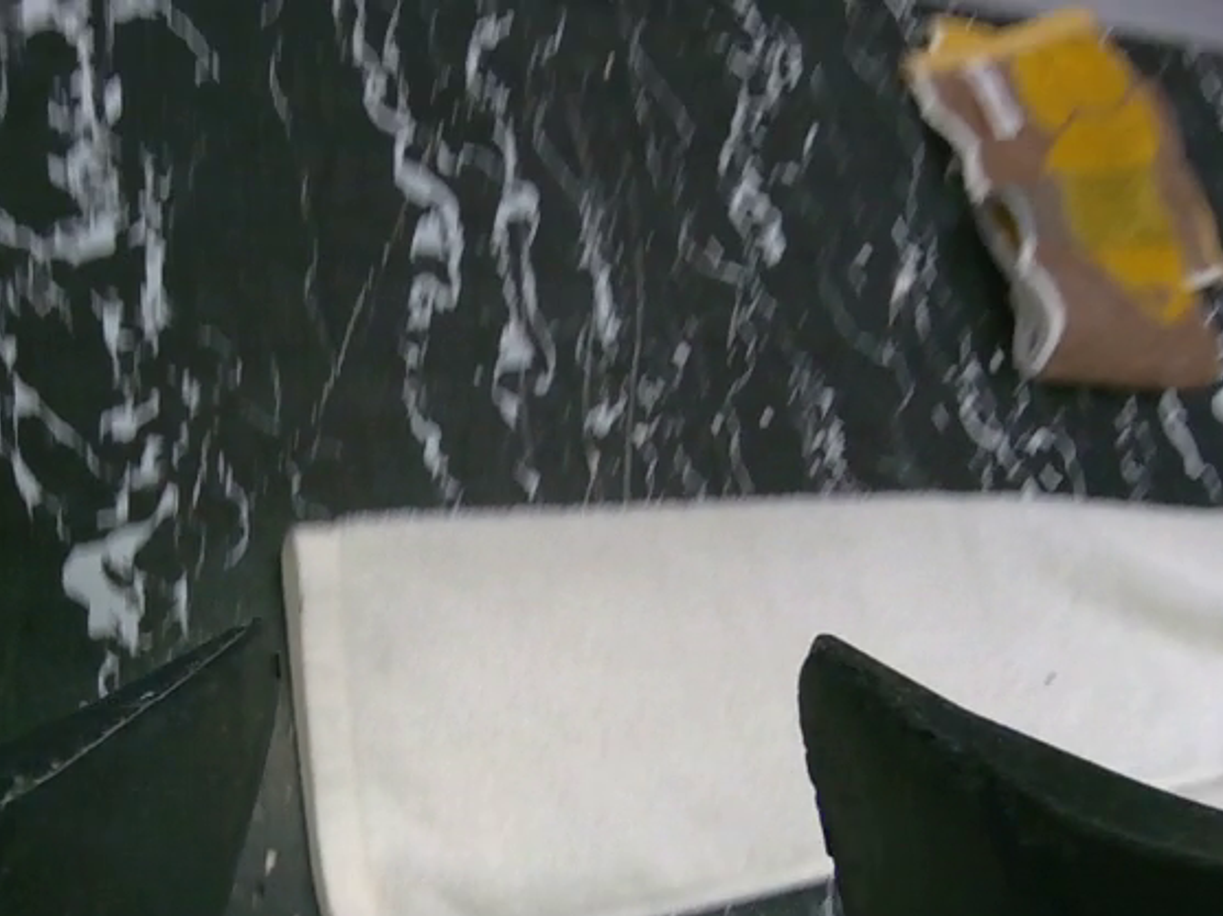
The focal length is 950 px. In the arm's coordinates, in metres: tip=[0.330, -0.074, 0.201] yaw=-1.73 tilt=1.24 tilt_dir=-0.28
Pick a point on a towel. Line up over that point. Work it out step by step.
Towel: at (545, 653)
Spot straight below the gripper: (345, 776)
Offset right in the picture ≈ 0.072 m
Offset up in the picture ≈ 0.049 m
Picture right, in the arm's axes = (cos(yaw), sin(yaw)) = (cos(-1.73), sin(-1.73)) = (-0.159, -0.987)
Picture up, in the arm's axes = (-sin(yaw), cos(yaw)) = (0.987, -0.159)
Move = offset right * picture right + offset up * picture up = 0.072 * (-0.159, -0.987) + 0.049 * (0.987, -0.159) = (0.037, -0.079) m
Target = tip + move = (0.330, -0.074) + (0.037, -0.079) = (0.367, -0.153) m
Length of the move = sqrt(0.037^2 + (-0.079)^2) = 0.087 m
Lined up before the move (within 0.02 m)? 0.087 >= 0.02, so no
